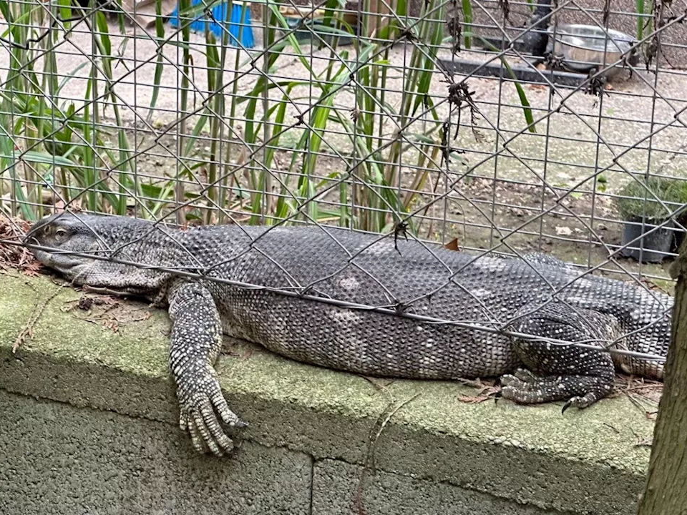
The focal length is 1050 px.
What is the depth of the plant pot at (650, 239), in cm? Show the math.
Opposite edges: (621, 241), (672, 241)
True span ≈ 27.5 cm
Span in the image = 672 - 621 = 51 px
Depth = focal length × true span / span in the image = 1050 × 27.5 / 51 = 566.2 cm
